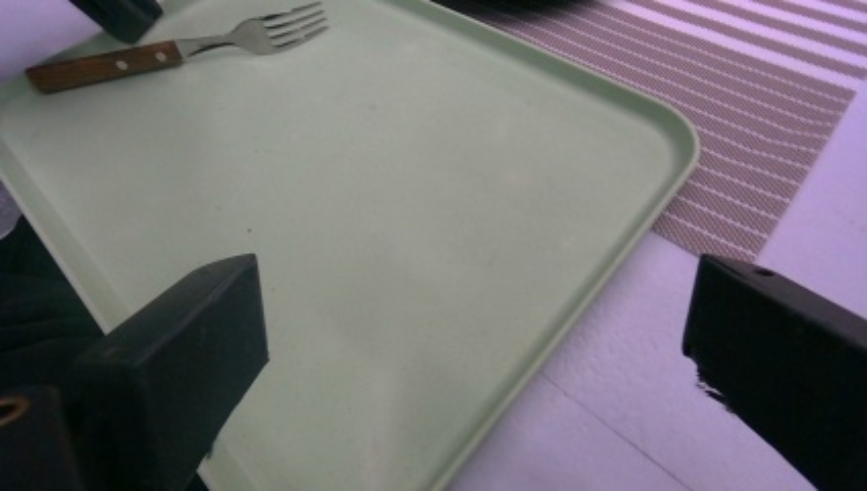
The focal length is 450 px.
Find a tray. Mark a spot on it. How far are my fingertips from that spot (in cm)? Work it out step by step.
Where the fingertips would meet: pixel (467, 279), depth ≈ 11.2 cm
Tray: pixel (409, 254), depth ≈ 21.0 cm
Ahead = object depth - fingertip depth = 21.0 - 11.2 = 9.8 cm
Right of the fingertips ≈ -1.9 cm
Down from the fingertips ≈ -0.4 cm
Straight-line distance = √(ahead² + right² + down²) = √(9.8² + (-1.9)² + (-0.4)²) = 10.0 cm
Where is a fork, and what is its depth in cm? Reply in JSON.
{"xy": [174, 54], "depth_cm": 30.5}
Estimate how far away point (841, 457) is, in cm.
6.5
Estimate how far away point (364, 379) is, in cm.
17.9
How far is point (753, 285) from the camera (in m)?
0.079
